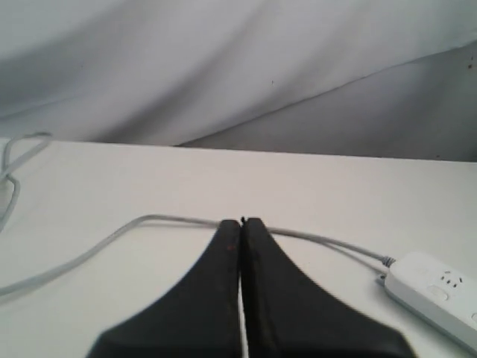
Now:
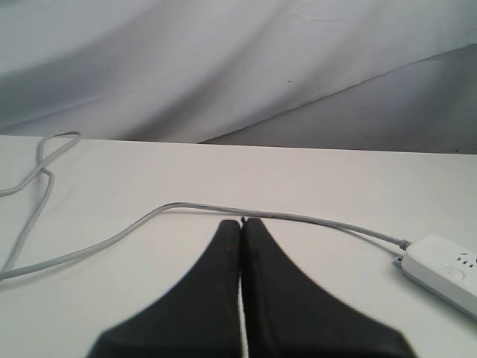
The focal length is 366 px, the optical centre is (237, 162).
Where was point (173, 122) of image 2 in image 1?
[152, 122]
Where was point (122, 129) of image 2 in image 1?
[98, 129]
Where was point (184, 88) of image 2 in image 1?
[164, 87]
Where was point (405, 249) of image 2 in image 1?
[388, 266]
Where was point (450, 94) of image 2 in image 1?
[433, 97]
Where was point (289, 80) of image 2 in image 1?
[272, 81]
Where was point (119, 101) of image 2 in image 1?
[95, 100]
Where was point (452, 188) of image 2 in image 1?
[435, 197]
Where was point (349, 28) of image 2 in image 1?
[333, 29]
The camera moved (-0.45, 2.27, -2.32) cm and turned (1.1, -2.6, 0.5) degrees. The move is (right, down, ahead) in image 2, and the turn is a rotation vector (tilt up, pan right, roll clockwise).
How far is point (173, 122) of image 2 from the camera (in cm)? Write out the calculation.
Same point in image 1: (152, 122)
Lens distortion: small
With the camera's turn undone = (152, 122) rotated by (-1.1, 2.6, -0.5) degrees = (169, 130)
Parallax in y = 130 − 122 = 8 px, too small to triangulate
Estimated depth ≈ 89.1 cm
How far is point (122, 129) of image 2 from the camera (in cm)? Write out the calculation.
Same point in image 1: (98, 129)
Lens distortion: small
With the camera's turn undone = (98, 129) rotated by (-1.1, 2.6, -0.5) degrees = (117, 138)
Parallax in y = 138 − 129 = 9 px, too small to triangulate
Estimated depth ≈ 87.0 cm
